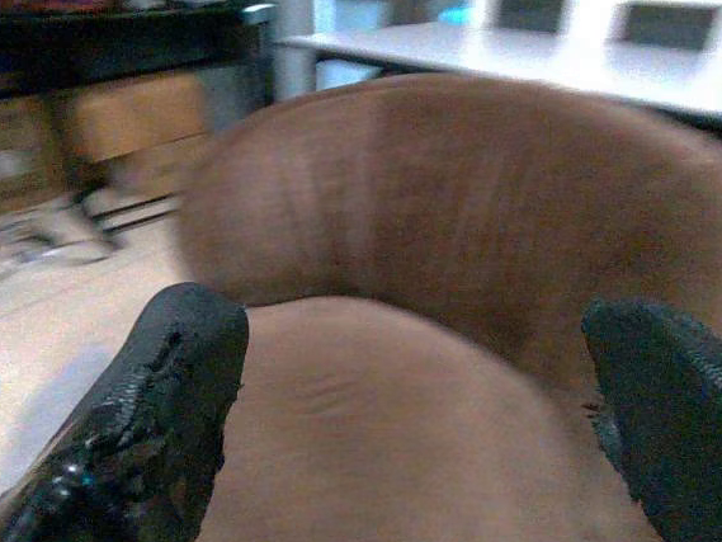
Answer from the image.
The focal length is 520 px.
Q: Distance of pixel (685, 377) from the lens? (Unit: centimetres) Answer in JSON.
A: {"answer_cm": 7.2}
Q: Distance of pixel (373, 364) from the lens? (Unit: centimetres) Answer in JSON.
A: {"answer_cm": 73.2}
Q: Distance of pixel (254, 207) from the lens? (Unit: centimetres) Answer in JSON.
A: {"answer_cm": 83.0}
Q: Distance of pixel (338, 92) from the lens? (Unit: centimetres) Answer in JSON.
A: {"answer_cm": 87.1}
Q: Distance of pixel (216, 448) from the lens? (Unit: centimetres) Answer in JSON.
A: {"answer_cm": 8.4}
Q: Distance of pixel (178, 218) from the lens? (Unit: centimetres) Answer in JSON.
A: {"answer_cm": 83.8}
